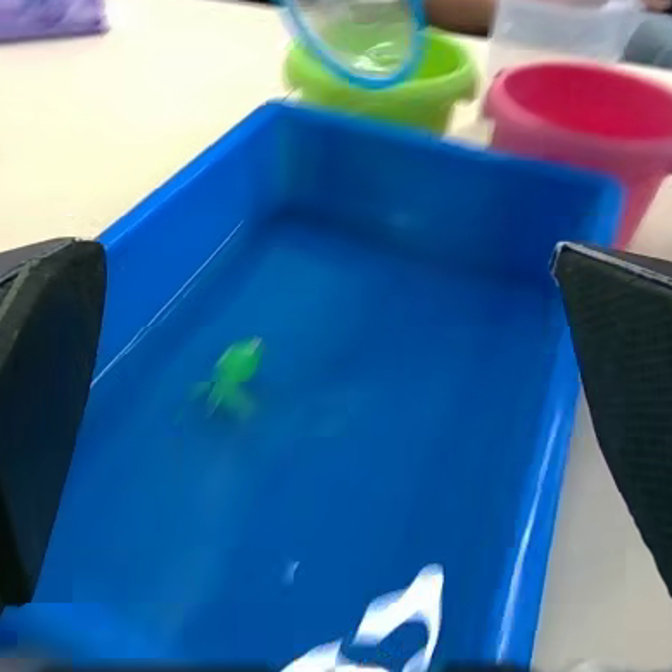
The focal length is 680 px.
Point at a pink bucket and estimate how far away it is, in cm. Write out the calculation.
Pixel: (629, 113)
Opposite edges: (517, 67), (662, 179)
Apparent span = √((662 - 517)² + (179 - 67)²) = 183 px
True span ≈ 10.0 cm
Distance = focal length · true span / apparent span = 680 · 10.0 / 183 = 37.2 cm
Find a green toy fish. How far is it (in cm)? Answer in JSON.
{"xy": [227, 394], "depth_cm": 29.1}
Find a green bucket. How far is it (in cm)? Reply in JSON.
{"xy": [422, 101], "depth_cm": 40.3}
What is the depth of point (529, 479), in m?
0.203
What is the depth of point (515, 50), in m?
0.450
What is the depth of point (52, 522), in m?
0.076
